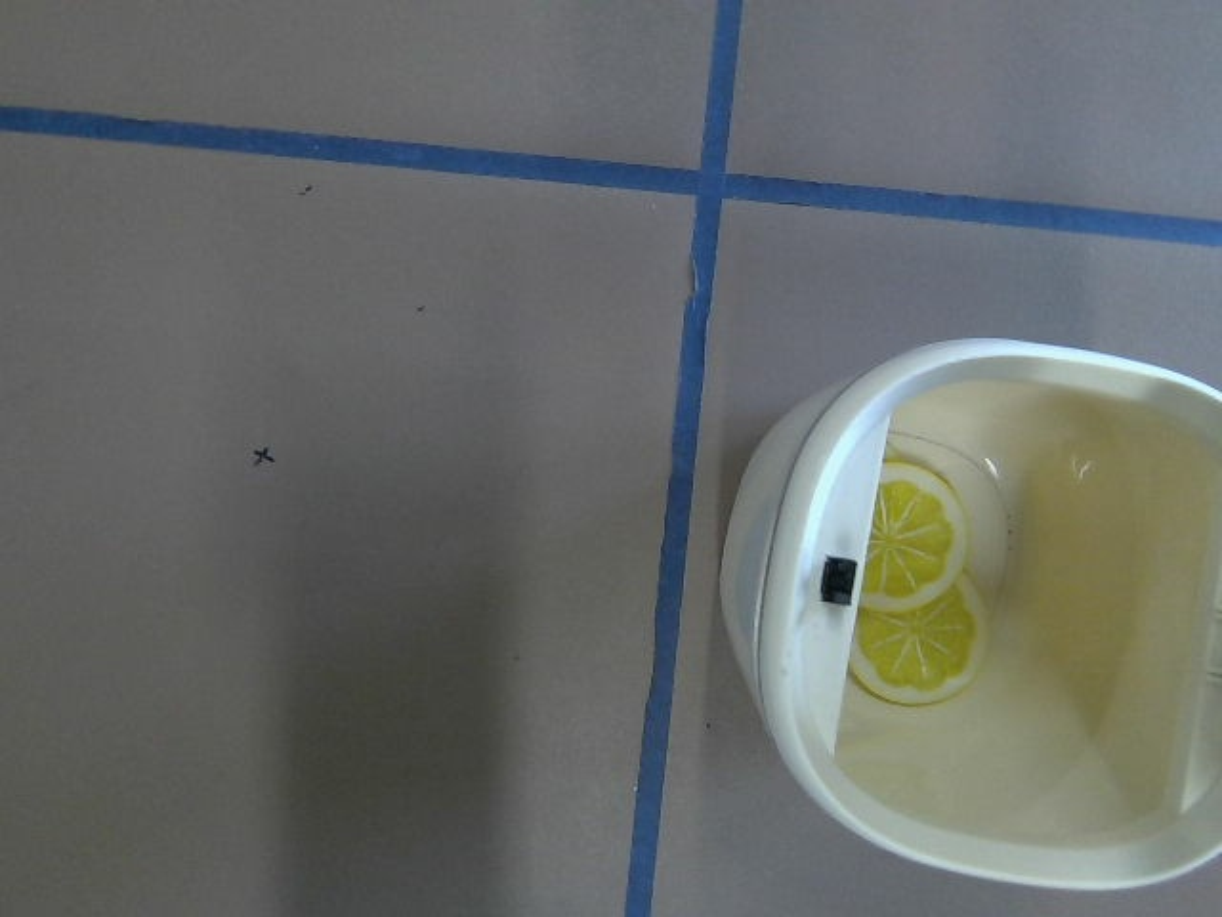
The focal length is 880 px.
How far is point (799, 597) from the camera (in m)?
0.221
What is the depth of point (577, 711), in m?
0.356
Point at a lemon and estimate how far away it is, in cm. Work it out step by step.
Pixel: (919, 526)
Edge pixels: (907, 608), (929, 472)
Size in the image = √((929 - 907)² + (608 - 472)²) = 138 px
Physical size ≈ 5.5 cm
Depth = focal length × physical size / size in the image = 880 × 5.5 / 138 = 35.1 cm
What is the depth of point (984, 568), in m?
0.354
